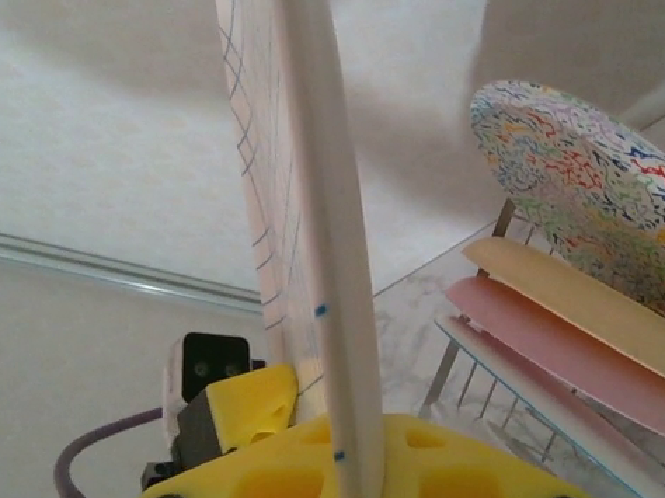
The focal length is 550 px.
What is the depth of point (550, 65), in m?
0.46
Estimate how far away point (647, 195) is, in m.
0.32
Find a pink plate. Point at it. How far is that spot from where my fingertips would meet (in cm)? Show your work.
Where the fingertips would meet: at (369, 439), depth ≈ 9.3 cm
Pink plate: at (529, 330), depth ≈ 32.7 cm
Ahead = object depth - fingertip depth = 32.7 - 9.3 = 23.4 cm
Right of the fingertips ≈ 9.7 cm
Down from the fingertips ≈ 2.6 cm
Total distance = √(ahead² + right² + down²) = √(23.4² + 9.7² + 2.6²) = 25.5 cm
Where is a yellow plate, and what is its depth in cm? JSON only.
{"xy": [601, 312], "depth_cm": 31.0}
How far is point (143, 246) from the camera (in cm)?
81.0
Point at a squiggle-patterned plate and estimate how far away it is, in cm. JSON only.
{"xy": [616, 206], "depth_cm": 36.0}
